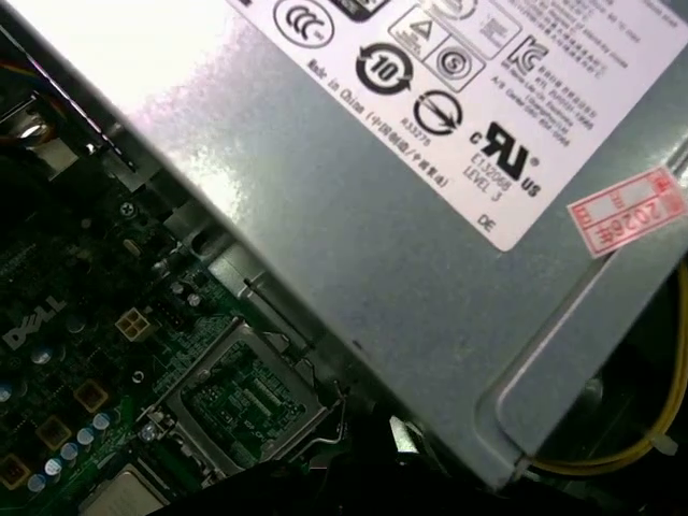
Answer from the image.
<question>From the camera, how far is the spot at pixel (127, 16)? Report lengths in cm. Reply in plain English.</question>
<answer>The z-distance from the camera to the spot at pixel (127, 16) is 4.9 centimeters.</answer>
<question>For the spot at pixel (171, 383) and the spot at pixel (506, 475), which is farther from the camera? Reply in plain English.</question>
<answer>Seen from the camera, of the spot at pixel (171, 383) and the spot at pixel (506, 475) the further one is the spot at pixel (171, 383).</answer>
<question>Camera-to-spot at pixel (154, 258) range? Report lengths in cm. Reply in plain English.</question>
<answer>From the lens, the spot at pixel (154, 258) is about 18.3 centimeters away.</answer>
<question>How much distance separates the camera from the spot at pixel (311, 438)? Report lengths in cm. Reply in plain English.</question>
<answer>From the viewpoint of this photo, the spot at pixel (311, 438) is 17.5 centimeters away.</answer>
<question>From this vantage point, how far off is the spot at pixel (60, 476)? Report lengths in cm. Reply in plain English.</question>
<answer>From the look of it, the spot at pixel (60, 476) is 16.2 centimeters from the camera.</answer>
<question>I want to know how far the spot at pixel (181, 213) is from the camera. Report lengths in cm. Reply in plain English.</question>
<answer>The estimated depth of the spot at pixel (181, 213) from the camera is 19.6 centimeters.</answer>
